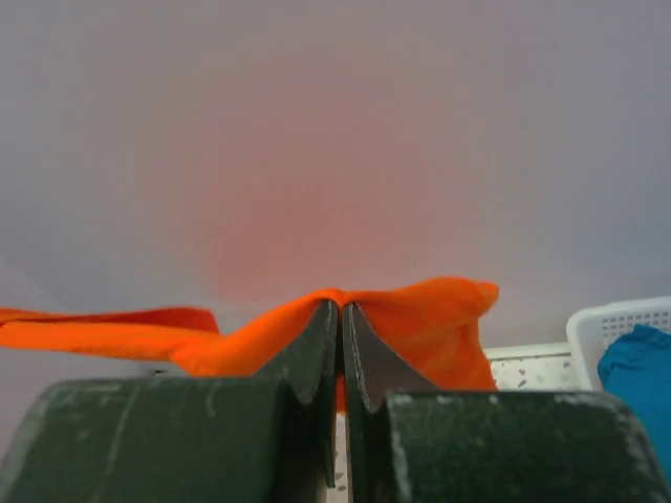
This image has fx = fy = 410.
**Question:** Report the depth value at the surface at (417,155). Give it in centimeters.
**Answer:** Looks like 46.3 centimeters.

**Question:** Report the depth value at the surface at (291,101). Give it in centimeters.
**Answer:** Looks like 43.5 centimeters.

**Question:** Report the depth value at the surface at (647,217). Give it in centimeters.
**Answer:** Looks like 48.1 centimeters.

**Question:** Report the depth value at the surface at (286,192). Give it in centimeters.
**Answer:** Looks like 52.6 centimeters.

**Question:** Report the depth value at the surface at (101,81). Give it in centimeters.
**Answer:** Looks like 44.8 centimeters.

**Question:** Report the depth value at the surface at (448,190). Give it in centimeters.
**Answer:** Looks like 49.1 centimeters.

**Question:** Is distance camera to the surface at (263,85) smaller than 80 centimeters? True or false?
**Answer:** true

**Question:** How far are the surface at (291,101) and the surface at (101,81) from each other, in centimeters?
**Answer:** Somewhere around 21.4 centimeters.

